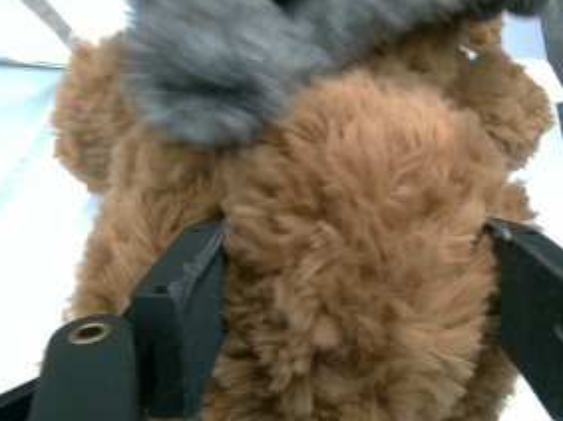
What's the distance to the grey garment at (295, 48) from the camera position in centimeters?
Answer: Approx. 9.4 cm.
The bear at (345, 279) from the grey garment at (295, 48), distance in centimeters?
Answer: Approx. 5.1 cm.
Tell me the distance from the viewpoint to the point at (225, 126). I need it in centimeters.
Answer: Approx. 9.5 cm.
